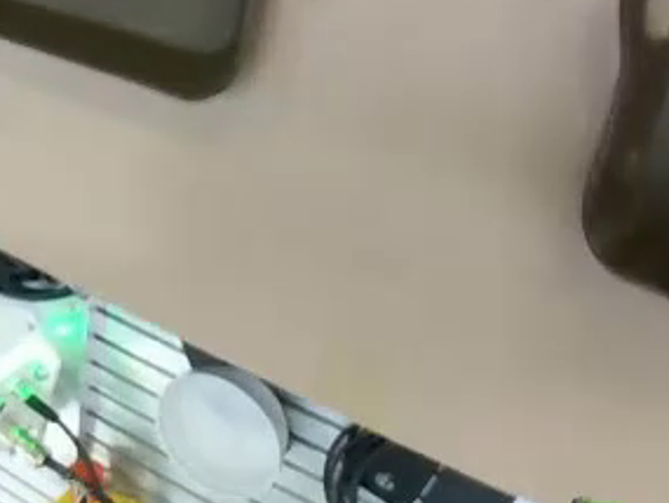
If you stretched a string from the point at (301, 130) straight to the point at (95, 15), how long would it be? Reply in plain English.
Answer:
Taking depth into account, the point at (301, 130) and the point at (95, 15) are 14.3 centimeters apart.
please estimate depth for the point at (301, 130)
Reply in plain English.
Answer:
The camera sees the point at (301, 130) at a depth of 44.2 centimeters.
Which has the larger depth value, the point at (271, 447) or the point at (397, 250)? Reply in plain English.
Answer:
As for the point at (271, 447) and the point at (397, 250), the farther away is the point at (271, 447).
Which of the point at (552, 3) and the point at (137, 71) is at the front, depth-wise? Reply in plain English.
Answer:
Weighing the point at (552, 3) against the point at (137, 71) for camera distance, the nearer is the point at (552, 3).
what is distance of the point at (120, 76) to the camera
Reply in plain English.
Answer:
Judging by eye, the point at (120, 76) is 44.3 centimeters from the camera.
